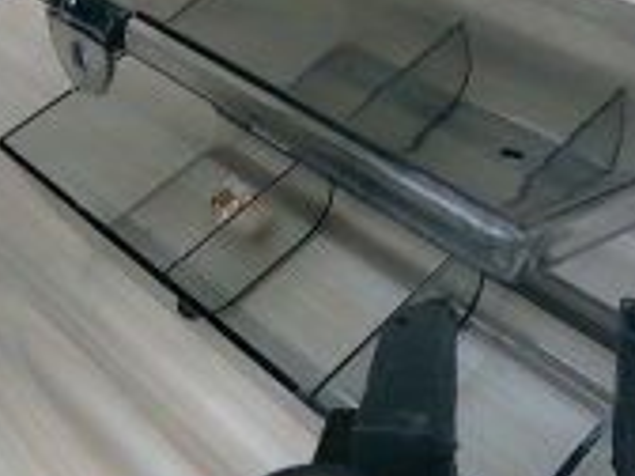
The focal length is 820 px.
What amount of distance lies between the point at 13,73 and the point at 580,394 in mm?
268

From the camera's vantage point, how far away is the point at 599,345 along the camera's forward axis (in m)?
0.194

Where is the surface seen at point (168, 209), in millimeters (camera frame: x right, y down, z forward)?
(-45, -8, 275)

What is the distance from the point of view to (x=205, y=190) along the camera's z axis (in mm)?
276

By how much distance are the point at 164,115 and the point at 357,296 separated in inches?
3.62

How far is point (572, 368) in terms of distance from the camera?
0.192m

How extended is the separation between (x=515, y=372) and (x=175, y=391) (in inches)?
3.62

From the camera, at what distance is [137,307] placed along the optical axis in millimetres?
252

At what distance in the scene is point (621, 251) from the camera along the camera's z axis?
0.210 metres

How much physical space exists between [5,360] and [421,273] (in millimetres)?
124

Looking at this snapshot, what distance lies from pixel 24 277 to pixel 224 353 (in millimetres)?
81

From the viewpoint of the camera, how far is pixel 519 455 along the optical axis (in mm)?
182

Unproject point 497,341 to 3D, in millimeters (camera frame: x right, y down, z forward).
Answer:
(46, 26, 203)

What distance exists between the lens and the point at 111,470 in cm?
21.8

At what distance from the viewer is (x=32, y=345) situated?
25.6 cm

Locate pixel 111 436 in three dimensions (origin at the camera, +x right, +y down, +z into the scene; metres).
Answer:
(-0.053, 0.053, 0.225)

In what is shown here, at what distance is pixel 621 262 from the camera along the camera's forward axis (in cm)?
20.7
